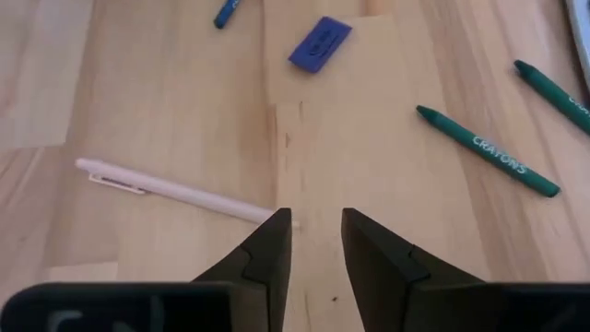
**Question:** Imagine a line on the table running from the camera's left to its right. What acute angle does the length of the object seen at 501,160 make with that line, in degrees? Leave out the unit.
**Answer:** 40

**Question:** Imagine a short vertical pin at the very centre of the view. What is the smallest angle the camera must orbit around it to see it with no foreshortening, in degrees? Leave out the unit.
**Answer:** 70

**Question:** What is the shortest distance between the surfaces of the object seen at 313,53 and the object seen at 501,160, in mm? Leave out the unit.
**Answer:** 66

